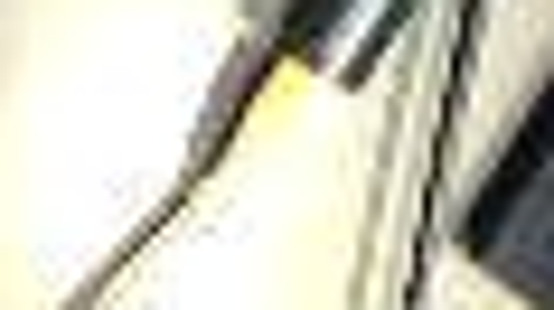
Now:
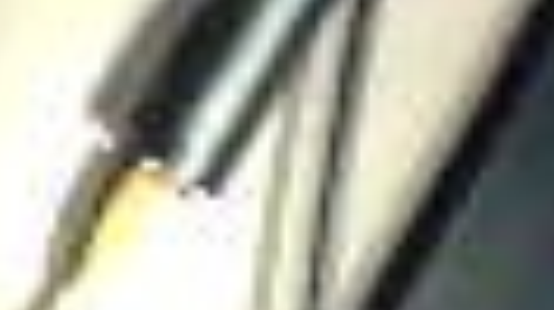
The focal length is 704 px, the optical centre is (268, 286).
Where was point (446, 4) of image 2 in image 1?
out of view
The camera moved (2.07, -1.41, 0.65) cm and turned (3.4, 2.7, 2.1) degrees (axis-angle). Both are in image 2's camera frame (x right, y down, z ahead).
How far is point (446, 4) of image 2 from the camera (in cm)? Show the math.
In image 1: out of view, so can't triangulate
Estimated depth ≈ 17.7 cm
